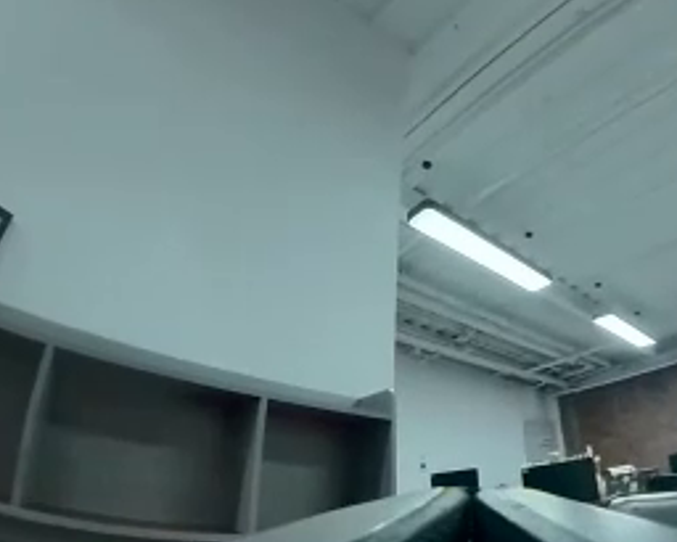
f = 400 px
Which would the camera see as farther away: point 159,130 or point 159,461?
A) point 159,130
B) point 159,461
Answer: A)
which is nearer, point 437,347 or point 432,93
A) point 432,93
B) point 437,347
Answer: A)
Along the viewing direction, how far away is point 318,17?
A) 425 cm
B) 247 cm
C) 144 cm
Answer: C)
